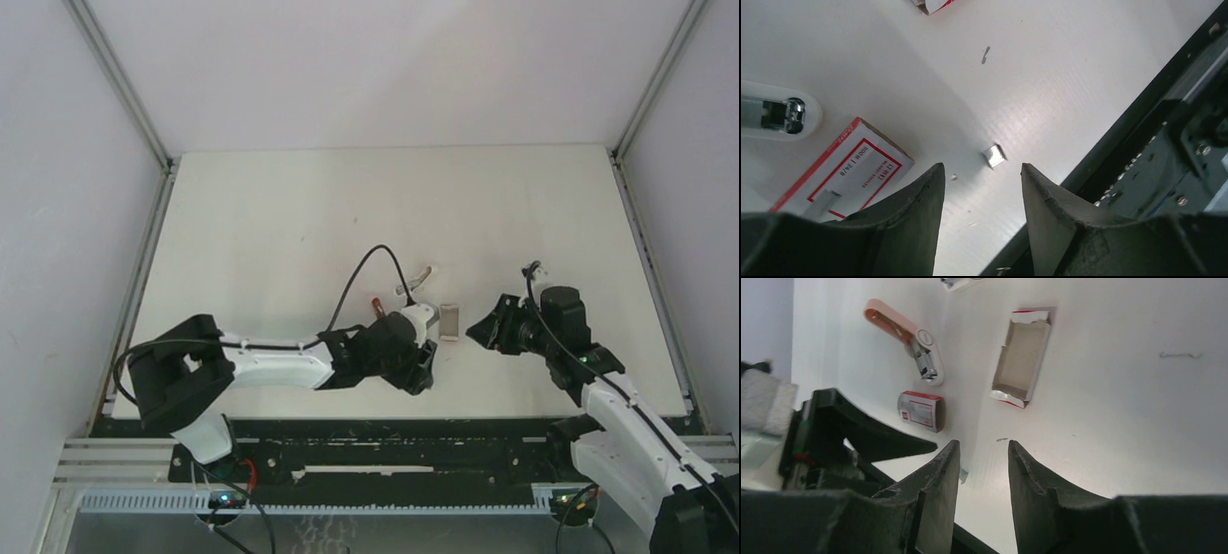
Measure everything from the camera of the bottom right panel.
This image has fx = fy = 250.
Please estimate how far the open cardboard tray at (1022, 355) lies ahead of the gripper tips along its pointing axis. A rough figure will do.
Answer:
Still 4 inches.
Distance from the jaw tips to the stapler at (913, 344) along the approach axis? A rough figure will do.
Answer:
That'd be 6 inches.
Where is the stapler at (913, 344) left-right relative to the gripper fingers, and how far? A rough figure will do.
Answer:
3 inches to the left to line up with the stapler at (913, 344).
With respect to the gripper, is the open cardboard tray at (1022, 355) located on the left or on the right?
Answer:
The open cardboard tray at (1022, 355)? right.
